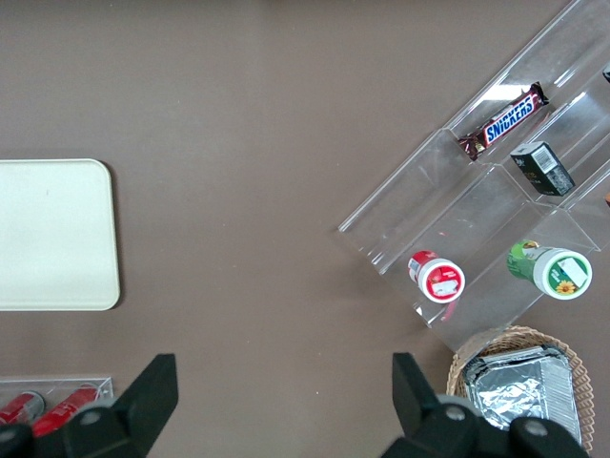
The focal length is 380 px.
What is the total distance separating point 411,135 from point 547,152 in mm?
192

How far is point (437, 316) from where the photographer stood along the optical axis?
53.4 centimetres

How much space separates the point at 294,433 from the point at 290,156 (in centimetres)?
48.1

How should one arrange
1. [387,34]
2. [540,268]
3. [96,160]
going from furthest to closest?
[96,160] > [387,34] > [540,268]

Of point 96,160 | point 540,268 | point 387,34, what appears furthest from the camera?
point 96,160

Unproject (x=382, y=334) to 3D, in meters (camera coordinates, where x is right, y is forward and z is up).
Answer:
(0.121, 0.639, -0.183)

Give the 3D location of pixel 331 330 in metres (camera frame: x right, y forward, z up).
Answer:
(0.034, 0.641, -0.177)

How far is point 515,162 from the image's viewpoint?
53.7 cm

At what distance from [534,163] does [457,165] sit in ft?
0.449

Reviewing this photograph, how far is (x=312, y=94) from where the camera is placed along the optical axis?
0.590m

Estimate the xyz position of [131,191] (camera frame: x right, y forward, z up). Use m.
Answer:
(-0.295, 0.623, 0.057)

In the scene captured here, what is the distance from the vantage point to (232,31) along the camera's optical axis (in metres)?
0.582

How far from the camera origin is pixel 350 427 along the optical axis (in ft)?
2.185

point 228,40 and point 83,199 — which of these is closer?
point 228,40

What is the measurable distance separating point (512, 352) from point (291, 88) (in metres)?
0.519

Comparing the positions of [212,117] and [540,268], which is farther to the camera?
[212,117]

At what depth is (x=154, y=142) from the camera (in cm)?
61.1

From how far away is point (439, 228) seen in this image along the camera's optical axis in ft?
1.981

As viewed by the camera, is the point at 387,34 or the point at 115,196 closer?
the point at 387,34

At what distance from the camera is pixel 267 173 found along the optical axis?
610 mm

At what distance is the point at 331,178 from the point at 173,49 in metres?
0.315

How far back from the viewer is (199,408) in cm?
66.9

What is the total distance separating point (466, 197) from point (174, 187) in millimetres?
469
